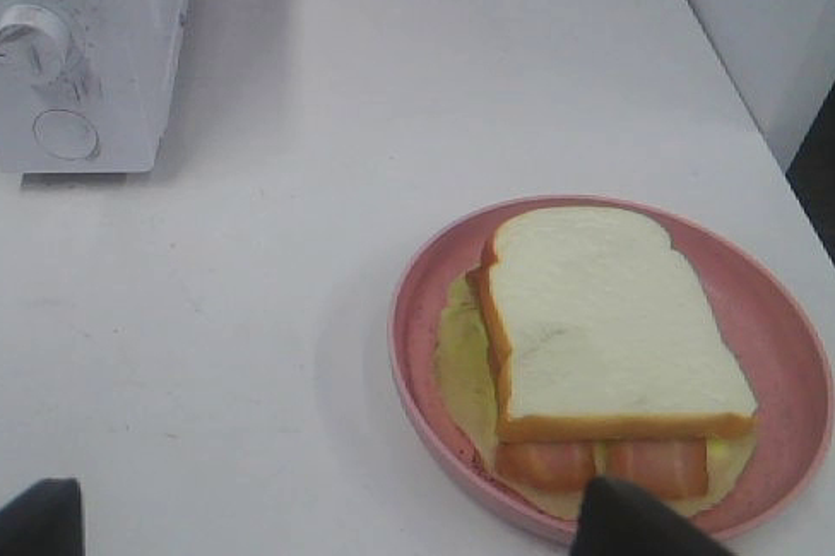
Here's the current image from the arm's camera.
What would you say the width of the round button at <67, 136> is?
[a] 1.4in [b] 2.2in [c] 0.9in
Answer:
[a] 1.4in
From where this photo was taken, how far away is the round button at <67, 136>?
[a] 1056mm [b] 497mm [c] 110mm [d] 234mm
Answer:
[b] 497mm
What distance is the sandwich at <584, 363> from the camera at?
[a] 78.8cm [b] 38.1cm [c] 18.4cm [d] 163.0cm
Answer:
[b] 38.1cm
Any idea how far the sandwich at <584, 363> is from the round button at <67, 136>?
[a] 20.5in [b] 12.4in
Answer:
[b] 12.4in
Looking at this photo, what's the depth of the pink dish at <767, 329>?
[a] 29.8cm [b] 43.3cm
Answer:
[b] 43.3cm
